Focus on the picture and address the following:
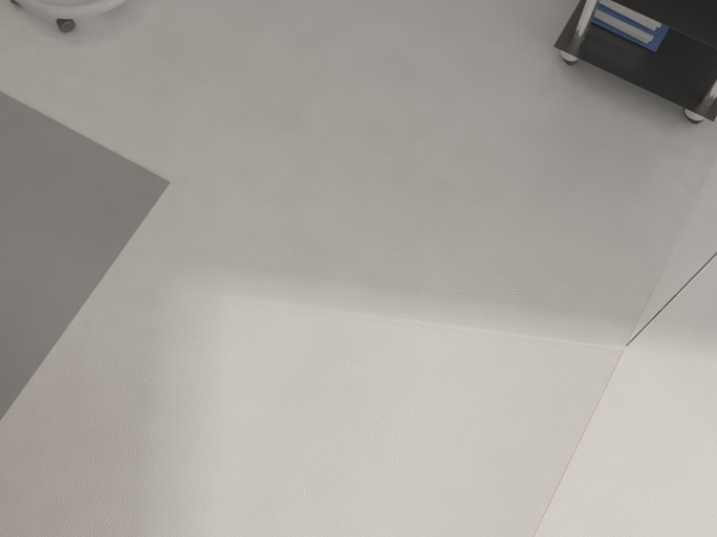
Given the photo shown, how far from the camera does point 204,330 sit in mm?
2848

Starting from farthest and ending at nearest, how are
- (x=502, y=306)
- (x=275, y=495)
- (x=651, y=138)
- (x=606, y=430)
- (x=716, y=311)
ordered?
(x=651, y=138) → (x=502, y=306) → (x=275, y=495) → (x=606, y=430) → (x=716, y=311)

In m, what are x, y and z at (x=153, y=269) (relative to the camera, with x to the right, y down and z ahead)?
(-0.64, 0.00, 2.92)

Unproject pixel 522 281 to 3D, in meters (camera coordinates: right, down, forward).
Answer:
(0.51, 0.04, 2.90)

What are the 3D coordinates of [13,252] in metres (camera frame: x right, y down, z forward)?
(-1.08, -0.05, 2.93)

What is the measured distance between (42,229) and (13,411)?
1.91 ft

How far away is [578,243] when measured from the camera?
116 inches

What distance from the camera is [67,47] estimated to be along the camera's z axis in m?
3.21

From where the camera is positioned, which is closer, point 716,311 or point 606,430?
point 716,311

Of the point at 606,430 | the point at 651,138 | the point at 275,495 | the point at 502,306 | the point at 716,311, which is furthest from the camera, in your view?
the point at 651,138

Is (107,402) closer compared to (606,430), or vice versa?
(606,430)

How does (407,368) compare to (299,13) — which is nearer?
(407,368)

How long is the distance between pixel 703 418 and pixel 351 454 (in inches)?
56.2

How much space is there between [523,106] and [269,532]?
1.60 meters

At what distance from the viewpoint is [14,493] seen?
267 cm

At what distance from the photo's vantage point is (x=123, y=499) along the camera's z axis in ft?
8.75

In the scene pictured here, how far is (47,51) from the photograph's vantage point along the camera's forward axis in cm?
320

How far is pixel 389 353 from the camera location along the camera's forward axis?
9.25 feet

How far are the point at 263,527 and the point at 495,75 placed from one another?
1662 millimetres

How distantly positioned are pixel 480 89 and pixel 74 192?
138 centimetres

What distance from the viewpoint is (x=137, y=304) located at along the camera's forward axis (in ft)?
9.44

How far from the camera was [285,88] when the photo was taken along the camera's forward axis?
10.3 feet

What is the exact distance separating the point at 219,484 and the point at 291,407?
30cm
